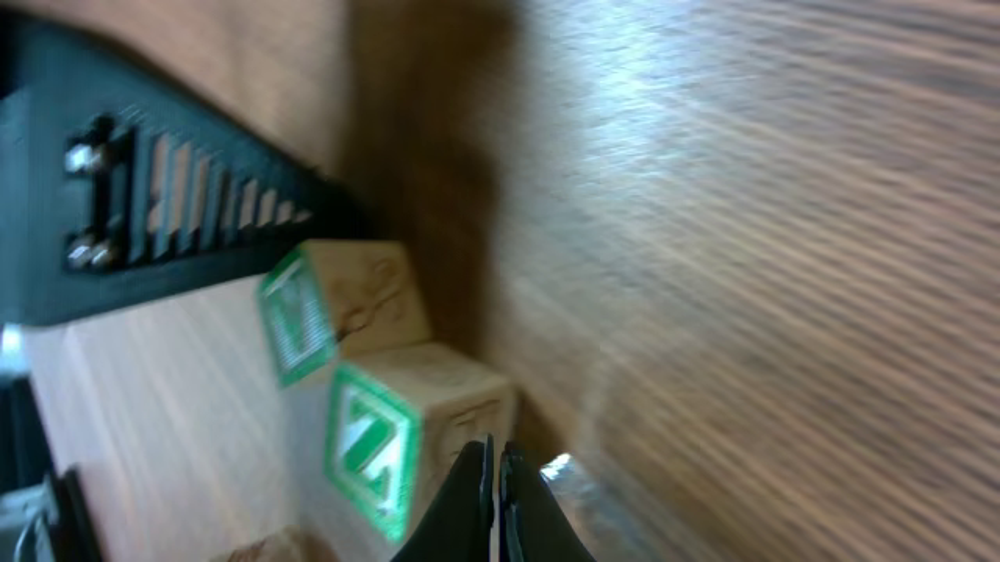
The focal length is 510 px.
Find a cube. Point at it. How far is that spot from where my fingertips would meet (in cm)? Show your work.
Where the fingertips would meet: at (494, 465), depth ≈ 9.5 cm
Cube: at (417, 400), depth ≈ 10.0 cm
Ahead = object depth − fingertip depth = 10.0 − 9.5 = 0.5 cm
Right of the fingertips ≈ -1.5 cm
Down from the fingertips ≈ -1.1 cm
Total distance = √(ahead² + right² + down²) = √(0.5² + (-1.5)² + (-1.1)²) = 1.9 cm
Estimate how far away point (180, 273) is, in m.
0.122
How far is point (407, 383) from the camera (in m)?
0.107
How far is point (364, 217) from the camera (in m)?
0.144
